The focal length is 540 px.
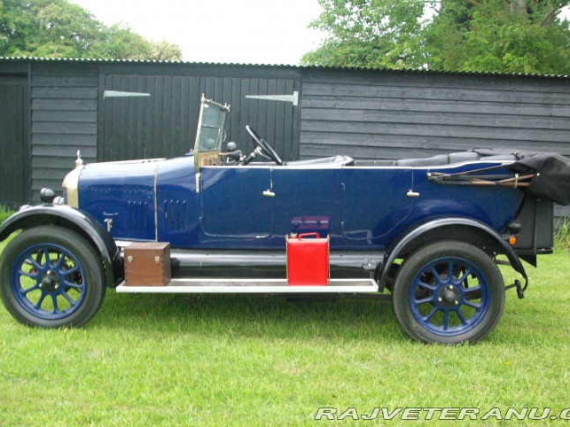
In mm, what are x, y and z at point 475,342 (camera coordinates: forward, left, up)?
(3849, -1365, -923)

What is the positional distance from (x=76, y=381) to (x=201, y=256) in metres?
1.32

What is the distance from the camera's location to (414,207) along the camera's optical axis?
404 cm

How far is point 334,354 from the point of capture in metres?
3.62

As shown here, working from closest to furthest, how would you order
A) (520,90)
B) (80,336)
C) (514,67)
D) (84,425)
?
(84,425), (80,336), (520,90), (514,67)

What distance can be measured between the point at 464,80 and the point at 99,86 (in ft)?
19.8

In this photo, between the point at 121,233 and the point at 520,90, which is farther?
the point at 520,90

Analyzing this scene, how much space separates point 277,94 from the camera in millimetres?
8876

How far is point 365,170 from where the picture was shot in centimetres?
398

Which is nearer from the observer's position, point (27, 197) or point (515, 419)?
point (515, 419)

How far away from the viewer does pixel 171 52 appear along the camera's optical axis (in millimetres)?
40157

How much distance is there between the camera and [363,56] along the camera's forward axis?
79.5 ft

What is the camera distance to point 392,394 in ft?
9.96

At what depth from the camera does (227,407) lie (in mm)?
2877

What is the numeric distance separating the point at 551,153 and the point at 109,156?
7206 millimetres

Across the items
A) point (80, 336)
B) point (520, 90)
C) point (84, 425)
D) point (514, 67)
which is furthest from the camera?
point (514, 67)

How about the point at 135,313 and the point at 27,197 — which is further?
the point at 27,197

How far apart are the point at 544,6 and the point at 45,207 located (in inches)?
728

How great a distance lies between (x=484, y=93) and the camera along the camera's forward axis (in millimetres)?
8765

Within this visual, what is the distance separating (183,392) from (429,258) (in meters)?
1.90

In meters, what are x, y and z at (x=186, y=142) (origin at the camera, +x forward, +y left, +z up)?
(9.05, 1.65, 1.20)

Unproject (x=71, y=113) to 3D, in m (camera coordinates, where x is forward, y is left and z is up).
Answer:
(9.18, 3.63, 1.69)

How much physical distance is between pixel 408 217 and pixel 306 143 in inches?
197
